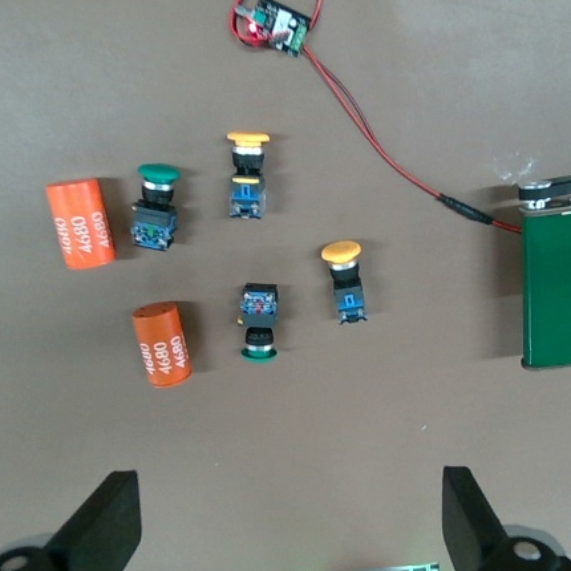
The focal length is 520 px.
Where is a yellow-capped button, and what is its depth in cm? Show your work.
Pixel: (341, 252)
Endpoints: (322, 252), (360, 252)
Size in the image = 360 - 322 = 38 px
Real size: about 3.7 cm
Depth = focal length * real size / size in the image = 520 * 3.7 / 38 = 50.6 cm
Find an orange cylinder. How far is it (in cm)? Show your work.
Pixel: (79, 214)
Endpoints: (71, 180), (92, 267)
Size in the image = sqrt((92 - 71)^2 + (267 - 180)^2) = 89 px
Real size: about 8.2 cm
Depth = focal length * real size / size in the image = 520 * 8.2 / 89 = 47.9 cm
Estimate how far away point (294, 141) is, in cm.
49.5
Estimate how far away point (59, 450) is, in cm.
60.8
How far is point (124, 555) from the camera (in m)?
0.136
